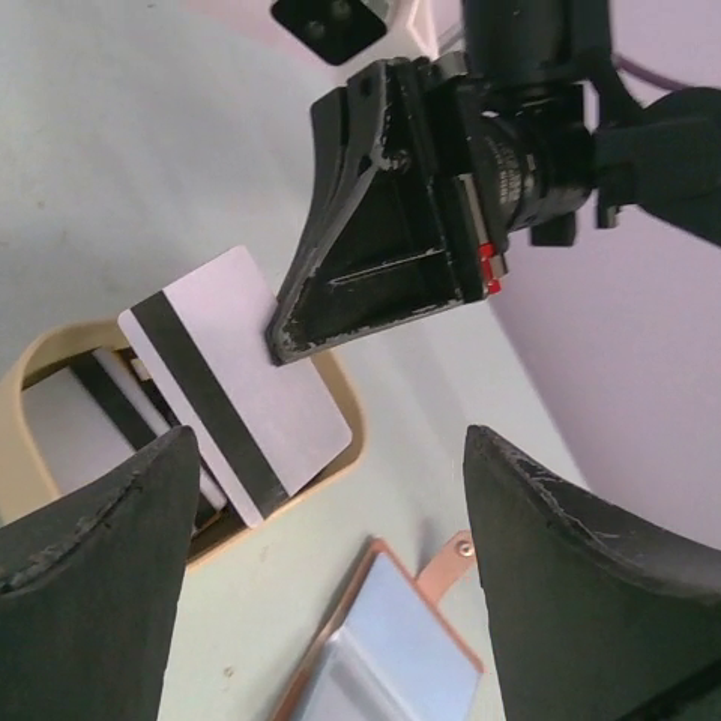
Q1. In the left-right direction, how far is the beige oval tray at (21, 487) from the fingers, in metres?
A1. 0.103 metres to the left

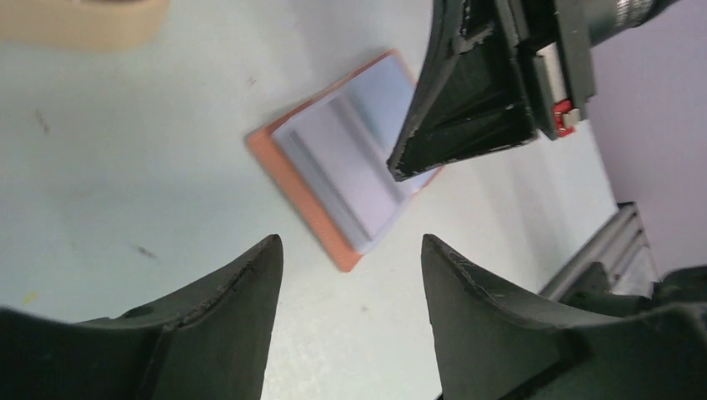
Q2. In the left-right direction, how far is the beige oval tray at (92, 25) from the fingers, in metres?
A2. 0.109 metres to the left

